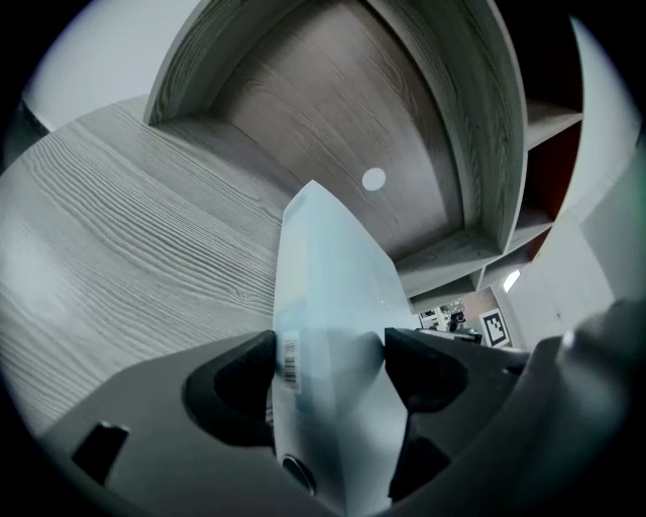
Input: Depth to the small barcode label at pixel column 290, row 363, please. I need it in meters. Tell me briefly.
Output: The small barcode label at pixel column 290, row 363 sits about 0.065 m away.
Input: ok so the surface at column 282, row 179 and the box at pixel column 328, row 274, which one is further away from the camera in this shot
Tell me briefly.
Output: It would be the surface at column 282, row 179.
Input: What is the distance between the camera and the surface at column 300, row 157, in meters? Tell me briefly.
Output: 0.242 m or so.
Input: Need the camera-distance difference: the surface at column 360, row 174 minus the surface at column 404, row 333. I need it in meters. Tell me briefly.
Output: It's 0.204 m farther away.
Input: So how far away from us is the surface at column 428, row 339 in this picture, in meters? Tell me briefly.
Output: Somewhere near 0.054 m.
